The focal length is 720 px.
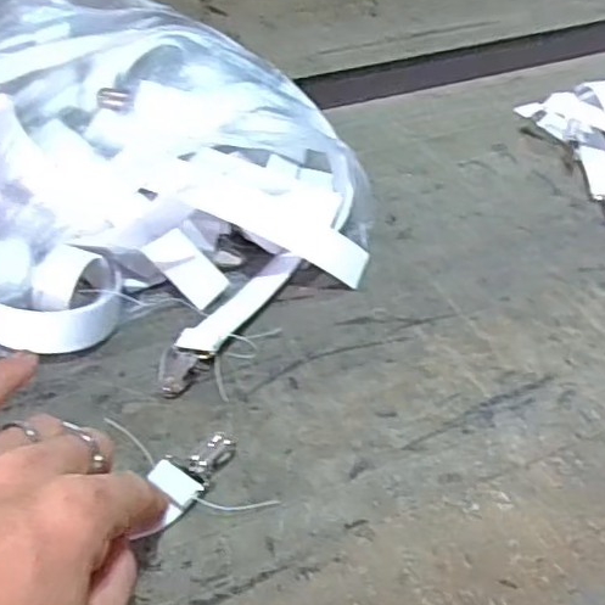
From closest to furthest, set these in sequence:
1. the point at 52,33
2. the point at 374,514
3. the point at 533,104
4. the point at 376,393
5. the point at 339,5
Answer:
1. the point at 374,514
2. the point at 376,393
3. the point at 52,33
4. the point at 533,104
5. the point at 339,5

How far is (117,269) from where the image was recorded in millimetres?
438

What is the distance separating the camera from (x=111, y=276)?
42.8 centimetres

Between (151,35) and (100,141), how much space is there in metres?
0.099

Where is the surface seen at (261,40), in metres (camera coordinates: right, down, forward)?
(-0.043, -0.271, 0.758)

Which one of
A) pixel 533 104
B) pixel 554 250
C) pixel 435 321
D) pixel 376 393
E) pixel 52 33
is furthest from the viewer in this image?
pixel 533 104

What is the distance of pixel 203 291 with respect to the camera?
43.8 cm

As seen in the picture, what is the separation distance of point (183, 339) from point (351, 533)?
14.9 centimetres

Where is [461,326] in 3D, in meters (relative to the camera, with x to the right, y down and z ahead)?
(0.095, 0.015, 0.428)

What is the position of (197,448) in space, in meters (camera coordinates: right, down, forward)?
(-0.051, 0.072, 0.350)

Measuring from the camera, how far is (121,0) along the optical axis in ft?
1.985

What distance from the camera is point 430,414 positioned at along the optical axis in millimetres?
374

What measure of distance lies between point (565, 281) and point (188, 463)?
270 millimetres

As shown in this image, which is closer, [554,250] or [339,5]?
[554,250]

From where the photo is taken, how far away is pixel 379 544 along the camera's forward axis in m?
0.316

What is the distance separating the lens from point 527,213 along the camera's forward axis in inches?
20.52

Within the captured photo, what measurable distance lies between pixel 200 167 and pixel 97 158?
64mm

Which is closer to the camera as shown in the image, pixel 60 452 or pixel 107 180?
pixel 60 452

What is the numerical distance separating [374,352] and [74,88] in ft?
0.891

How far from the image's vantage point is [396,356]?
1.339ft

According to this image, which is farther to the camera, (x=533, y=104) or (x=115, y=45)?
(x=533, y=104)

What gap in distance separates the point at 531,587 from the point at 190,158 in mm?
305

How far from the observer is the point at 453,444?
0.358 m
